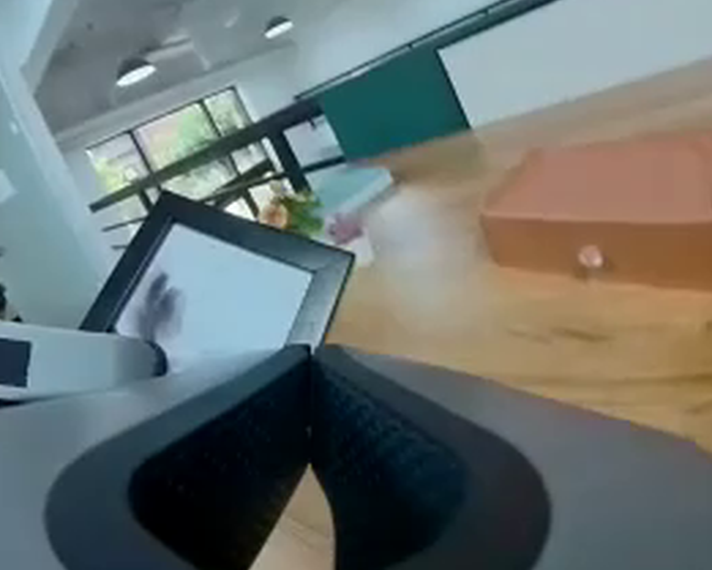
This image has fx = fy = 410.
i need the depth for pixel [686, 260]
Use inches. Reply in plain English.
It's roughly 11.5 inches from the lens.

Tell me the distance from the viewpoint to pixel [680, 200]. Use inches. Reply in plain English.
Roughly 11.5 inches.

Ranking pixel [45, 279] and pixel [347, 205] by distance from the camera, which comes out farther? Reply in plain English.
Pixel [45, 279] is the farther one.

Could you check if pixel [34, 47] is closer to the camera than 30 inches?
No

